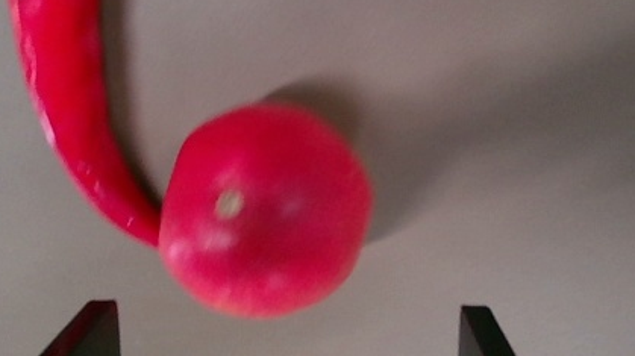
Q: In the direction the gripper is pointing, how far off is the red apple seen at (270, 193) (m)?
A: 0.03 m
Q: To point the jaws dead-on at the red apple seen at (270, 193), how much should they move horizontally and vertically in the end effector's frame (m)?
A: left 0.01 m, up 0.03 m
